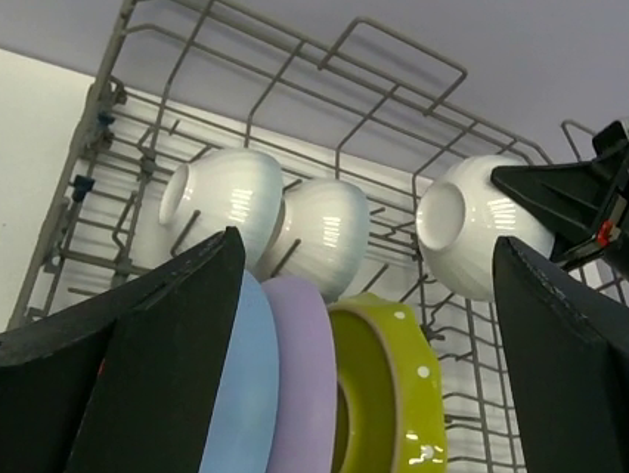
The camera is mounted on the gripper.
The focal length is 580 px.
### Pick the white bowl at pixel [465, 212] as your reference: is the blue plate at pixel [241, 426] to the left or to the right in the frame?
Left

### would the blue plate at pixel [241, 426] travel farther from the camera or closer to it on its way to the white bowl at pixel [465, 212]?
Farther

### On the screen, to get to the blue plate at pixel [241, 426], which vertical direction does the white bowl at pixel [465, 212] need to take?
Down

